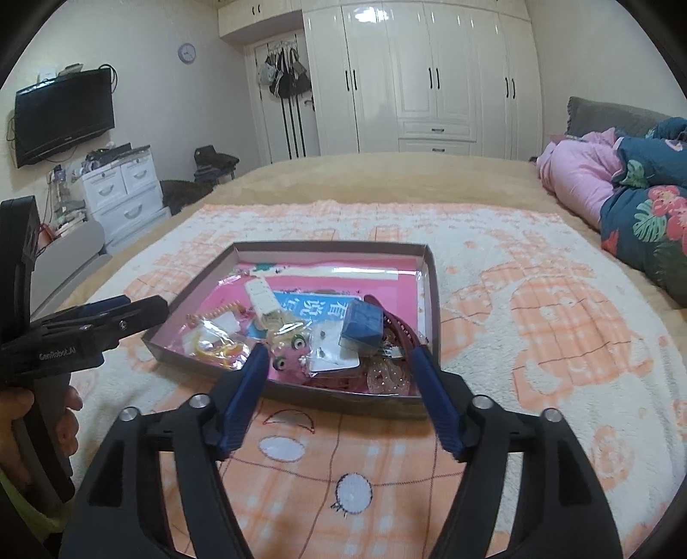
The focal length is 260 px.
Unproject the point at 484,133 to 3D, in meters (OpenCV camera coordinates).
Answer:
(1.424, -1.481, 2.020)

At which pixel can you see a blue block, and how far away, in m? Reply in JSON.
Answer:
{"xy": [361, 322], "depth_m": 0.214}

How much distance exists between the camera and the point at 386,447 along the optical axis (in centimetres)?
16.6

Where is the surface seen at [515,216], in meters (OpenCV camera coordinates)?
(0.405, -0.156, 0.501)

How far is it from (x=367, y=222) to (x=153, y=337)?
0.402 metres

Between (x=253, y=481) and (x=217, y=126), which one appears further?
(x=217, y=126)

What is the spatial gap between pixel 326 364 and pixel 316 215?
0.415 meters

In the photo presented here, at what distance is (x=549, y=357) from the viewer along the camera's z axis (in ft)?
0.643

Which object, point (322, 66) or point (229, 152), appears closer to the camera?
point (322, 66)

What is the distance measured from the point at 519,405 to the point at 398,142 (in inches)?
103.81

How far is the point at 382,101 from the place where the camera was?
2095 mm

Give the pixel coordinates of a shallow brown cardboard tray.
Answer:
(432,292)

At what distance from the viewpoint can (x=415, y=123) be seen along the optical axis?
7.072ft

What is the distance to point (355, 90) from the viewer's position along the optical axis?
2075mm

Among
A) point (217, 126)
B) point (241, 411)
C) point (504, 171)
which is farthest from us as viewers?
point (217, 126)

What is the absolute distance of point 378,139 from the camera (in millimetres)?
2328

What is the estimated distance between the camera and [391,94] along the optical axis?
6.669 ft

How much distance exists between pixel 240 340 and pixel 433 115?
8.731 feet

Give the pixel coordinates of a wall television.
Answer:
(65, 116)

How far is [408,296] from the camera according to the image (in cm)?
31.0
